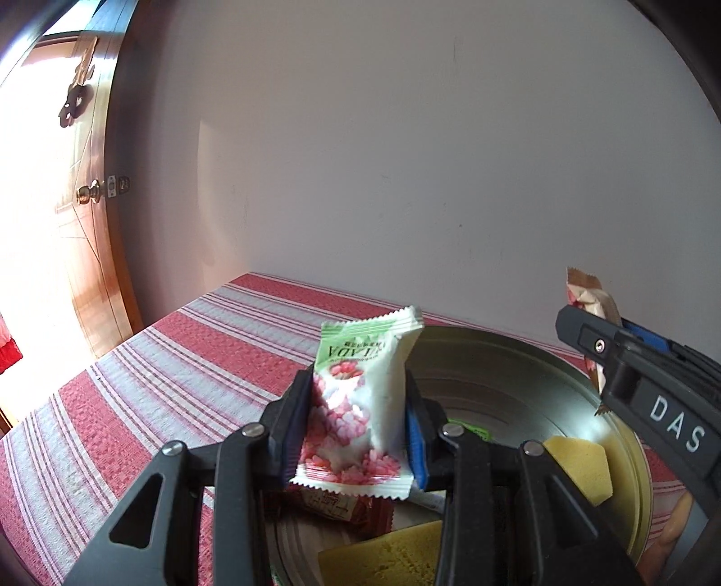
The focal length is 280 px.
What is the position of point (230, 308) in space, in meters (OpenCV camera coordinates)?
(-0.176, 0.000, 0.370)

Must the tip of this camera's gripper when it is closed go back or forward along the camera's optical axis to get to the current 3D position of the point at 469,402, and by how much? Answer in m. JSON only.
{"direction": "forward", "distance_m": 0.090}

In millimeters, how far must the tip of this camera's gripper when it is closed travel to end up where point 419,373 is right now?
127

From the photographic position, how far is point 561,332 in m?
0.102

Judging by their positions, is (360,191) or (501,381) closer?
(501,381)

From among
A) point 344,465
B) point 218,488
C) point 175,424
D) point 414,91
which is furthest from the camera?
point 414,91

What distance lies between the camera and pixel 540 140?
9.71 inches

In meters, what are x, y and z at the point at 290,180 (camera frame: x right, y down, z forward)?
(-0.099, -0.203, 0.397)

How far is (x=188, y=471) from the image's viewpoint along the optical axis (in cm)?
5.9

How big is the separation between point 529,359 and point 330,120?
1.290ft

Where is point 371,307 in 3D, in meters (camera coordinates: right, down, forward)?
(0.027, -0.001, 0.403)

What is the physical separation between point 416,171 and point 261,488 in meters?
0.373

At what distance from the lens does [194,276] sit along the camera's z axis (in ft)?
1.873

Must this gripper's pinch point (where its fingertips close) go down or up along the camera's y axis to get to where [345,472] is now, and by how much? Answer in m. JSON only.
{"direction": "down", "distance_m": 0.025}

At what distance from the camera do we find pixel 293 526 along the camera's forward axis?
0.122 metres

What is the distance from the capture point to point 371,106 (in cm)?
30.7

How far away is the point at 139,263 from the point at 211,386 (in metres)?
0.695

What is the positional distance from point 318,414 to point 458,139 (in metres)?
0.356

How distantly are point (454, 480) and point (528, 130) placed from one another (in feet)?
1.281

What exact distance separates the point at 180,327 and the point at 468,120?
1.526 ft

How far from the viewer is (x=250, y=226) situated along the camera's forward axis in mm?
460

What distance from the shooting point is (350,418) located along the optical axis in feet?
0.308

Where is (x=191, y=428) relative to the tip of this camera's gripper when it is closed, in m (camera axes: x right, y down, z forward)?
(-0.132, 0.064, 0.052)

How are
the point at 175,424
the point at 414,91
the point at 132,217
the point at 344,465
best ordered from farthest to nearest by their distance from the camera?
the point at 132,217
the point at 414,91
the point at 175,424
the point at 344,465

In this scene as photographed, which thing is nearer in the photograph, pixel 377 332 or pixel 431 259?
pixel 377 332

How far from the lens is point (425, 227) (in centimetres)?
36.1

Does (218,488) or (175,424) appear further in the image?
(175,424)
